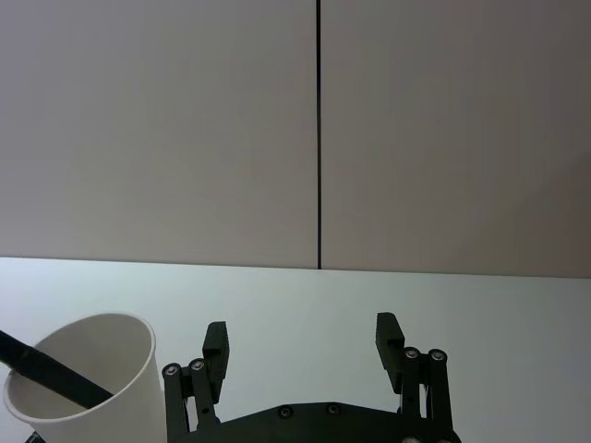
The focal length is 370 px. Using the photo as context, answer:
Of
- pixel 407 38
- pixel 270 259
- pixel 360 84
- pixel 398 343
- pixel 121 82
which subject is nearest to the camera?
pixel 398 343

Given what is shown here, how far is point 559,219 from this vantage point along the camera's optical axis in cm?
42.1

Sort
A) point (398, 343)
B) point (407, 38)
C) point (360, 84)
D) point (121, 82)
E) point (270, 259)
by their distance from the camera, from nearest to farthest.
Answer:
point (398, 343)
point (407, 38)
point (360, 84)
point (121, 82)
point (270, 259)

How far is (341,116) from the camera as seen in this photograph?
0.40 meters

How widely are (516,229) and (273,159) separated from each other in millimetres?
305

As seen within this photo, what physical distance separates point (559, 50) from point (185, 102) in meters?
0.38

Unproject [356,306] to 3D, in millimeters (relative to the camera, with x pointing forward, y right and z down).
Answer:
(436, 76, 102)

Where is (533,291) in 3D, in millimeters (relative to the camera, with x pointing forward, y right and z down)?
(445, 296, 86)

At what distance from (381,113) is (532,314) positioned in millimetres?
286

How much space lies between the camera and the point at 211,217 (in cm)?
48.3

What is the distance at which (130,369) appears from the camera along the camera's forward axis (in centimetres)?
28.8

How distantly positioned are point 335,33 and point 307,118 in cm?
8.9

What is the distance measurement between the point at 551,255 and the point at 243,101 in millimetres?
417

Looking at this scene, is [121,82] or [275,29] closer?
[275,29]

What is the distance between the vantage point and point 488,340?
1.263ft

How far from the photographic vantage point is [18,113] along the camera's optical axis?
0.44 metres

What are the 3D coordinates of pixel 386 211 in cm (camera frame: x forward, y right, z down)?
(44.9, 11.4, -1.2)

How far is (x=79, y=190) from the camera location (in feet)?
1.59

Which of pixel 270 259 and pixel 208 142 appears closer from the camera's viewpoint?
pixel 208 142

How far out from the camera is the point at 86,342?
10.84 inches

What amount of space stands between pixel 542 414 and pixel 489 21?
0.36m

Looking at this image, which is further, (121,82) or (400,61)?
(121,82)

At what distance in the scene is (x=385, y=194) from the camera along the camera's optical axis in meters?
0.44
